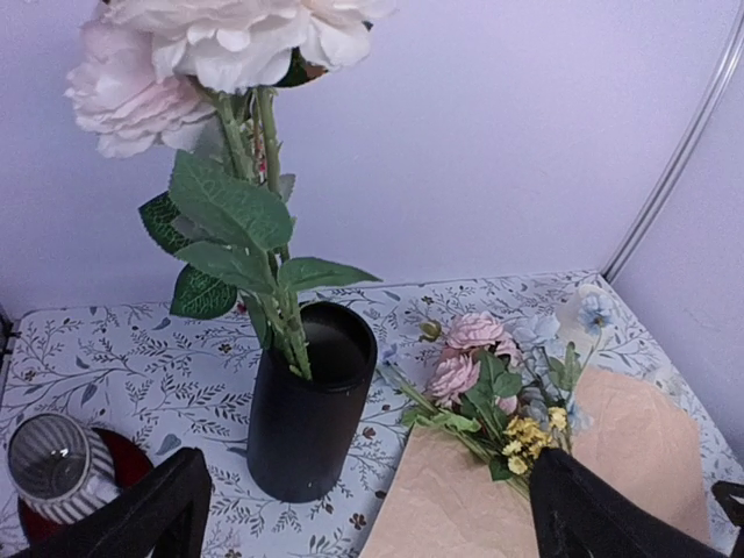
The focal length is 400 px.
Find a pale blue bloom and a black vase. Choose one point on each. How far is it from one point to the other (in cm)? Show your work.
Pale blue bloom: at (598, 307), depth: about 49.0 cm
Black vase: at (303, 424), depth: about 23.6 cm
Gap in the image plane: about 36.5 cm
Depth gap = 49.0 - 23.6 = 25.4 cm
Distance = sqrt(gap in the image plane^2 + depth gap^2) = sqrt(36.5^2 + 25.4^2) = 44.5 cm
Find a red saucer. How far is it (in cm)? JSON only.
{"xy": [133, 464], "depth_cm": 30.7}
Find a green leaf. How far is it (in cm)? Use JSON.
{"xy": [202, 297], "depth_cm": 17.1}
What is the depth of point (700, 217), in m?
0.62
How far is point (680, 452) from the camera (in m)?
0.47
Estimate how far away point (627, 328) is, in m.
0.69
